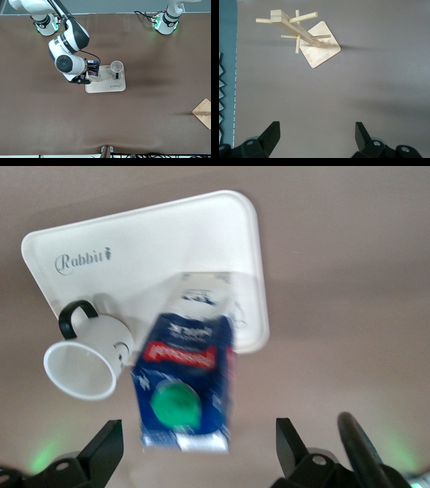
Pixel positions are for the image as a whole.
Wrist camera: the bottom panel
**In this wrist-cam shot, is the cup at <83, 360> right of the fingers? Write 1 for yes and 0 for no.**
0

**Give the straight-line distance between the tray at <155, 240> and the tool tip. Reply in plain English.**
The separation between the fingertips and the tray at <155, 240> measures 24.2 centimetres.

**How far sideways must you move the gripper to be aligned with the milk at <185, 381>? Reply in plain English.**
The off-center distance of the milk at <185, 381> from the gripper centerline is 1.1 centimetres to the left.

**how far ahead of the gripper tips is the milk at <185, 381> along its axis
Reply in plain English.**
The remaining forward travel before the fingers are even with the milk at <185, 381> is 1.9 centimetres.

**If I want the jaws centered on the milk at <185, 381> vertically in the wrist view, how far up or down do I go? Reply in plain English.**
The TCP, moving up or down in the tool frame to center on the milk at <185, 381>, needs to go 2.1 centimetres up.

